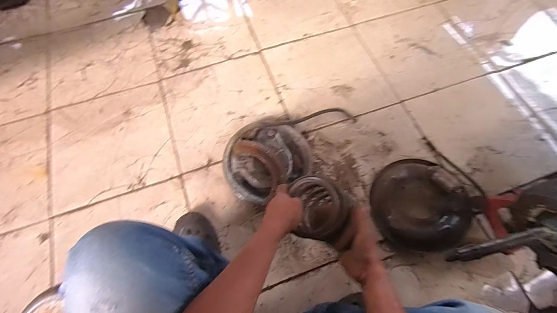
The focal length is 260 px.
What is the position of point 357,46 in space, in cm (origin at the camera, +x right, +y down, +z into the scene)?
(31.3, -43.6, 104.1)

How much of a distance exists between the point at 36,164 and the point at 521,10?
1.94 m

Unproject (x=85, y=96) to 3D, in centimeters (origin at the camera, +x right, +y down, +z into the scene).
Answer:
(-70.6, -21.9, 95.0)

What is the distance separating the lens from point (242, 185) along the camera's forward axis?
0.80m

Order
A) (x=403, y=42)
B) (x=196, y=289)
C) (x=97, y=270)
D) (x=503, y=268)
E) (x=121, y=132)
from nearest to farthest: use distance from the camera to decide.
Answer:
(x=97, y=270)
(x=196, y=289)
(x=503, y=268)
(x=121, y=132)
(x=403, y=42)

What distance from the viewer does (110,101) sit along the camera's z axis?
3.106 feet

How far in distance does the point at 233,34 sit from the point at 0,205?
958 millimetres

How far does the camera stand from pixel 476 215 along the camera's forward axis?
0.78m

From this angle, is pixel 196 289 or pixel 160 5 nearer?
pixel 196 289

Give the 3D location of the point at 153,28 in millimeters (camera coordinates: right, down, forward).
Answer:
(-531, -541, 1105)

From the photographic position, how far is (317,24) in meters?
1.10

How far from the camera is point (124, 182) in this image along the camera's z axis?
2.699 ft

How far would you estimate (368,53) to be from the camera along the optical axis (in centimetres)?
102.9

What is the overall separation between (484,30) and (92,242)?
147.5 cm

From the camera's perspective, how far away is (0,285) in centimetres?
68.7

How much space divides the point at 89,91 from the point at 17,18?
1.631 feet

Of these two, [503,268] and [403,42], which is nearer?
[503,268]

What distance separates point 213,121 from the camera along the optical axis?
3.032ft

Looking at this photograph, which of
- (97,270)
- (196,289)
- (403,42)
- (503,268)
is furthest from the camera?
(403,42)

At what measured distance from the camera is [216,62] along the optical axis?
1.03 meters

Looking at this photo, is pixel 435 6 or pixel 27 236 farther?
pixel 435 6

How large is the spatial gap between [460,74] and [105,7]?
151.5 cm

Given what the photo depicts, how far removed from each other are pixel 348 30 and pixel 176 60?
27.73 inches
